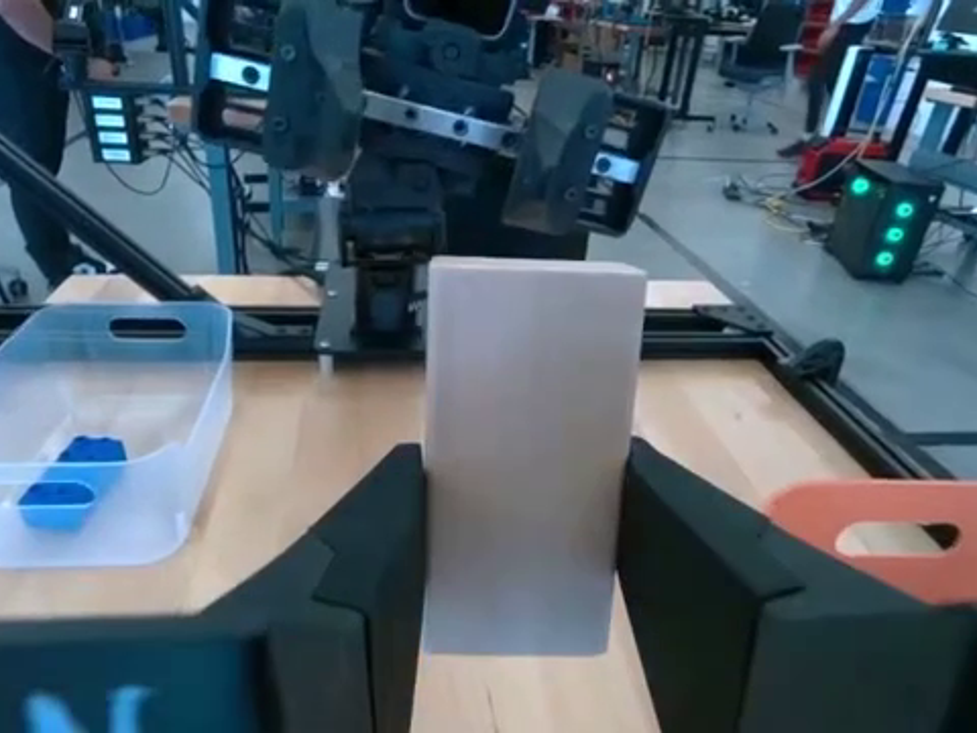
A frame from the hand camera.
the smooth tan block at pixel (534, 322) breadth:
3.0 cm
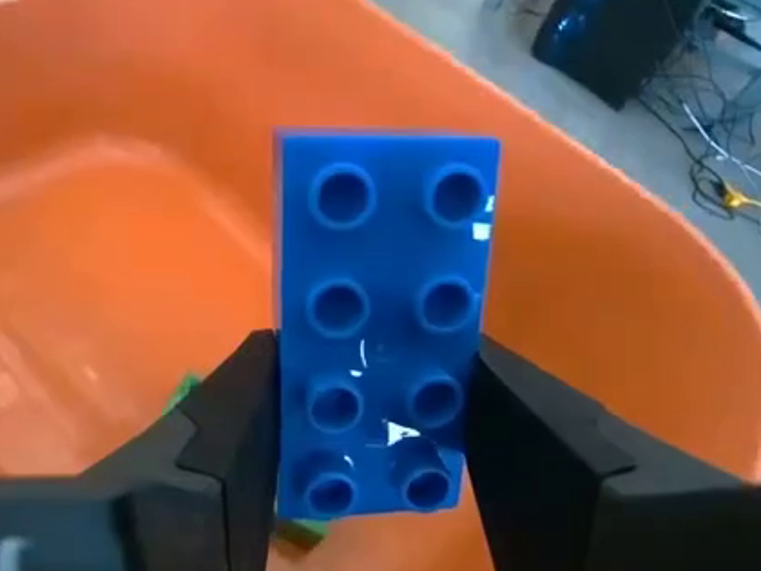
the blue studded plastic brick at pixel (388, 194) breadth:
3.2 cm
